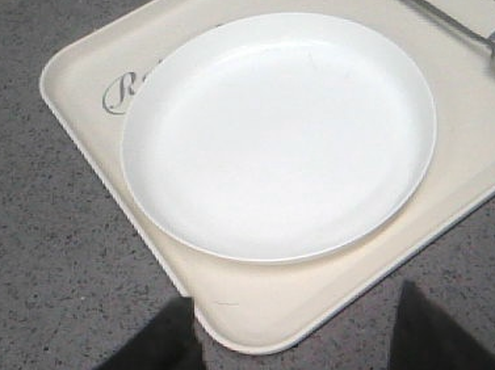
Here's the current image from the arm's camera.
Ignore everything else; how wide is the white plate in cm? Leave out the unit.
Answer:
18.2
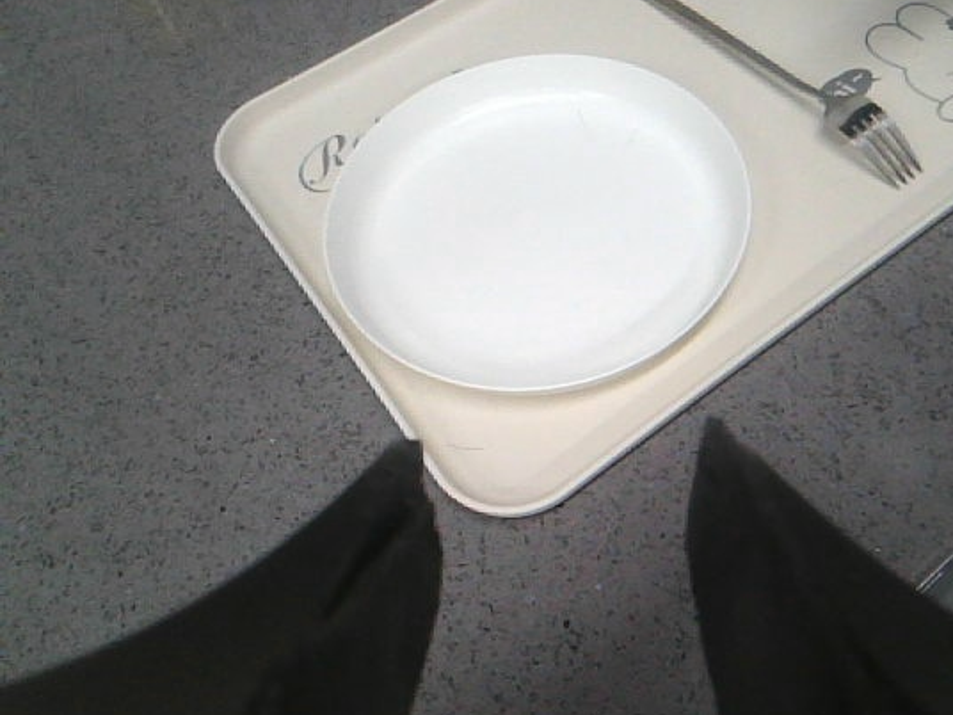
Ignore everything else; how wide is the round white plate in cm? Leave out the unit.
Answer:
18.2
